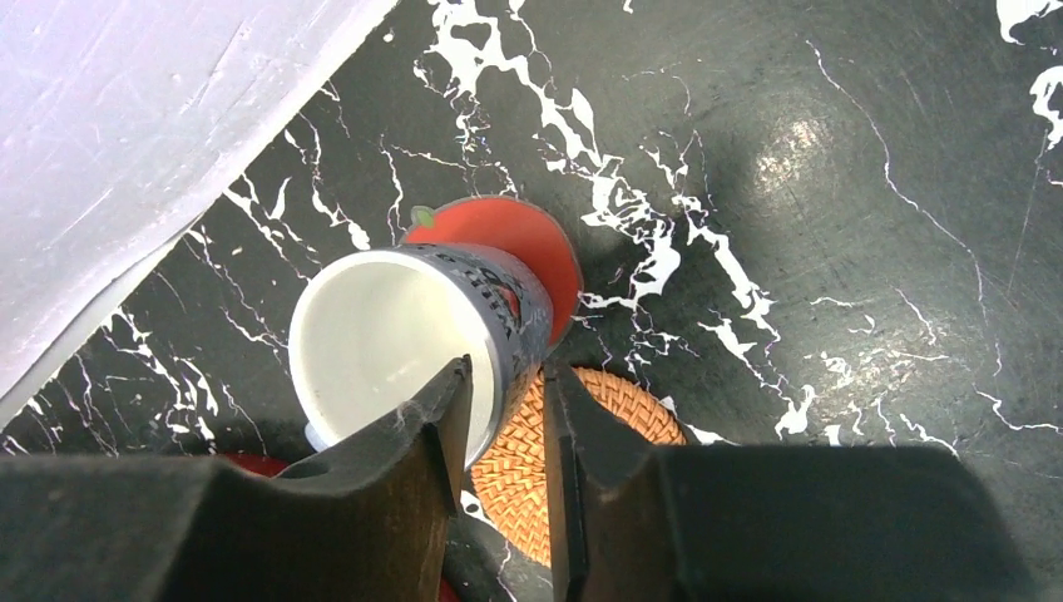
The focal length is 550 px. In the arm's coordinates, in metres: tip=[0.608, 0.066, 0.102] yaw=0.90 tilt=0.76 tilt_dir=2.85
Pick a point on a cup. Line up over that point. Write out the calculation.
Cup: pixel (376, 339)
Spot straight below the gripper: (503, 370)
Error right in the picture ~ -0.047 m
Error up in the picture ~ 0.003 m
Picture right, in the arm's axes = (cos(yaw), sin(yaw)) = (cos(0.90), sin(0.90)) = (0.622, 0.783)
Picture up, in the arm's axes = (-sin(yaw), cos(yaw)) = (-0.783, 0.622)
Move = error right * picture right + error up * picture up = -0.047 * (0.622, 0.783) + 0.003 * (-0.783, 0.622) = (-0.032, -0.035) m
New position = tip + move = (0.608, 0.066) + (-0.032, -0.035) = (0.576, 0.031) m
Distance to move = sqrt((-0.032)**2 + (-0.035)**2) = 0.047 m
Already lined up (within 0.02 m)? 0.047 >= 0.02, so no
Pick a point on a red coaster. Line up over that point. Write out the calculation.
Red coaster: pixel (540, 238)
Spot straight below the gripper: (503, 370)
Error right in the picture ~ -0.016 m (measured parallel to the ground, though from here the point appears right of the landing spot)
Error up in the picture ~ 0.031 m
Picture right, in the arm's axes = (cos(yaw), sin(yaw)) = (cos(0.90), sin(0.90)) = (0.622, 0.783)
Picture up, in the arm's axes = (-sin(yaw), cos(yaw)) = (-0.783, 0.622)
Move = error right * picture right + error up * picture up = -0.016 * (0.622, 0.783) + 0.031 * (-0.783, 0.622) = (-0.034, 0.007) m
New position = tip + move = (0.608, 0.066) + (-0.034, 0.007) = (0.574, 0.073) m
Distance to move = sqrt((-0.034)**2 + 0.007**2) = 0.035 m
Already lined up (within 0.02 m)? 0.035 >= 0.02, so no
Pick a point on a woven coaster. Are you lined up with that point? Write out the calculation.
Woven coaster: pixel (517, 474)
Spot straight below the gripper: (503, 370)
Error right in the picture ~ -0.026 m (measured parallel to the ground, though from here the point appears right of the landing spot)
Error up in the picture ~ -0.075 m
Picture right, in the arm's axes = (cos(yaw), sin(yaw)) = (cos(0.90), sin(0.90)) = (0.622, 0.783)
Picture up, in the arm's axes = (-sin(yaw), cos(yaw)) = (-0.783, 0.622)
Move = error right * picture right + error up * picture up = -0.026 * (0.622, 0.783) + (-0.075) * (-0.783, 0.622) = (0.043, -0.067) m
New position = tip + move = (0.608, 0.066) + (0.043, -0.067) = (0.651, -0.001) m
Distance to move = sqrt(0.043**2 + (-0.067)**2) = 0.080 m
Lined up (within 0.02 m)? 0.080 >= 0.02, so no
